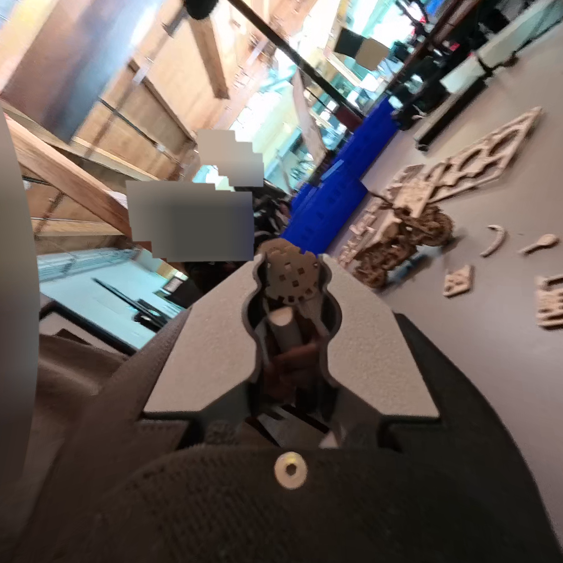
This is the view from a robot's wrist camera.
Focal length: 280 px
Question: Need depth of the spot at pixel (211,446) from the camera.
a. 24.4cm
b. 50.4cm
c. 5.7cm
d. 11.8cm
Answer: c

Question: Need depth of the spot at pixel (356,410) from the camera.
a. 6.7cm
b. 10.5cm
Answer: a

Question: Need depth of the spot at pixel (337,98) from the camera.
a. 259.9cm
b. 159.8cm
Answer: b

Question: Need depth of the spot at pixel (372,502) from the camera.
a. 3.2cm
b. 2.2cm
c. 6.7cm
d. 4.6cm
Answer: d

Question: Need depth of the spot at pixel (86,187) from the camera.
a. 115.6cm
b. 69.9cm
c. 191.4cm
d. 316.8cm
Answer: c

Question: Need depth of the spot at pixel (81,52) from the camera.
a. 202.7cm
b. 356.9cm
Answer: a

